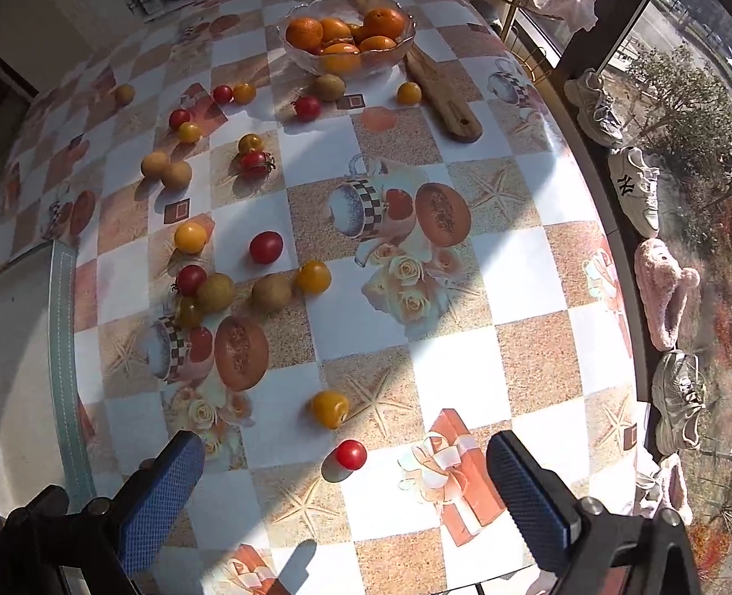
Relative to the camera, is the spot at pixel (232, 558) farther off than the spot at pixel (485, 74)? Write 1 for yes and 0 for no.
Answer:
0
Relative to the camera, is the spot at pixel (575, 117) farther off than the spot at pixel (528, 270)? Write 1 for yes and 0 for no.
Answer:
1
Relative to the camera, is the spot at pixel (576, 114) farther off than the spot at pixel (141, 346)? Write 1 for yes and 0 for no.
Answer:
1
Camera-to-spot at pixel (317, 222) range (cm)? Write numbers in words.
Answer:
twenty-four centimetres
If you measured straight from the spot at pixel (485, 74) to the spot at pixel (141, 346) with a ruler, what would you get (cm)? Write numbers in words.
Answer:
forty centimetres
